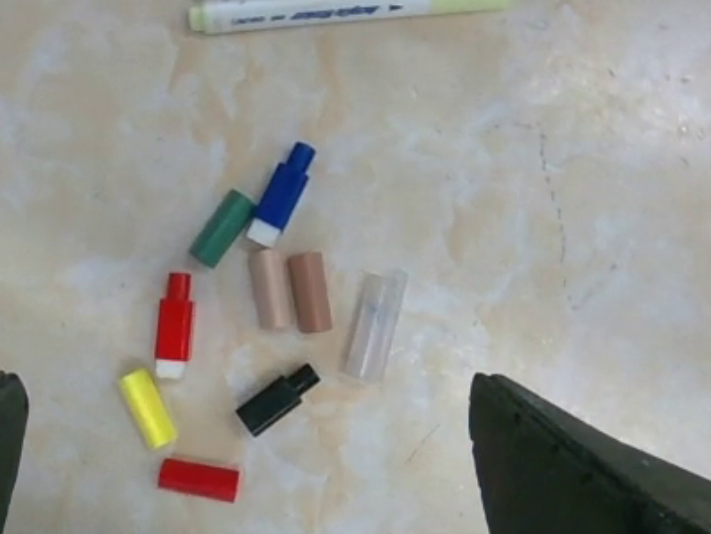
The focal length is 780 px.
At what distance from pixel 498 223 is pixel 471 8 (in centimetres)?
8.3

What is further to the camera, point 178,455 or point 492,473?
point 178,455

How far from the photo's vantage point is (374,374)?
300 mm

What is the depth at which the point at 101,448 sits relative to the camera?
0.29m

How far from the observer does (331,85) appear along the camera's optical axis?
30.8 cm

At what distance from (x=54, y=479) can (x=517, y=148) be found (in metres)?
0.22

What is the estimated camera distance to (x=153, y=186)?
30.1cm

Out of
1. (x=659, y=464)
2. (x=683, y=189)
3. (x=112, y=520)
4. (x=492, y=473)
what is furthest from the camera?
(x=683, y=189)

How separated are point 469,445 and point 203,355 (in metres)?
0.11

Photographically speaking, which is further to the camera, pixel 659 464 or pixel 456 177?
pixel 456 177

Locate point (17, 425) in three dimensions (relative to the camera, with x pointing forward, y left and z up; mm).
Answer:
(136, 63, -29)

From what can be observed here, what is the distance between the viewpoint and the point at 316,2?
0.30 metres

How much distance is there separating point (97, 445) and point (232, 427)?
0.05 meters

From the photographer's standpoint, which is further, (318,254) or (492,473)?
(318,254)

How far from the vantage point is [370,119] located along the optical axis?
1.014ft

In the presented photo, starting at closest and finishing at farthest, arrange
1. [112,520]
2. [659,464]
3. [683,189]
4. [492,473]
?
[659,464]
[492,473]
[112,520]
[683,189]

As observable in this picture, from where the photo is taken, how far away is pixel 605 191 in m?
0.32

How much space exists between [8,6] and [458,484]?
0.26 metres

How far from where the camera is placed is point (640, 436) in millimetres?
311

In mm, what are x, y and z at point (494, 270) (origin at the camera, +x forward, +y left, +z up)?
(310, -52, -2)

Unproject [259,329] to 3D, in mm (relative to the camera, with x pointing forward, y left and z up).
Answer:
(301, 38, -25)

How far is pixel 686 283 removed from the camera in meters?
0.32

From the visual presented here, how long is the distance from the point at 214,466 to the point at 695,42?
0.810 feet
